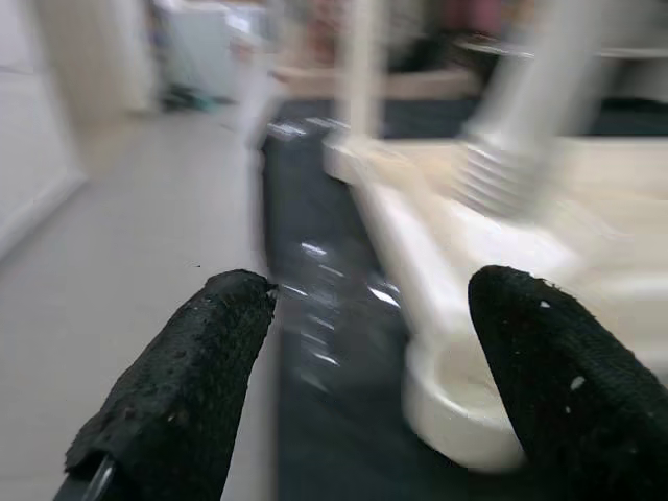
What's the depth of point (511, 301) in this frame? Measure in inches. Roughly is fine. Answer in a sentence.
The depth of point (511, 301) is 3 in.

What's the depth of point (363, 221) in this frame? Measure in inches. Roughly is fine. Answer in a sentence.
The depth of point (363, 221) is 14 in.

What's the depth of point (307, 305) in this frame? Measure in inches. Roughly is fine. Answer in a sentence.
The depth of point (307, 305) is 11 in.

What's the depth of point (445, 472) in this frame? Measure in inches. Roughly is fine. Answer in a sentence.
The depth of point (445, 472) is 7 in.

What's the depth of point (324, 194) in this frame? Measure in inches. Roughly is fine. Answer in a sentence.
The depth of point (324, 194) is 16 in.

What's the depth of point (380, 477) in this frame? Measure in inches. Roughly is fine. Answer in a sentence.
The depth of point (380, 477) is 7 in.

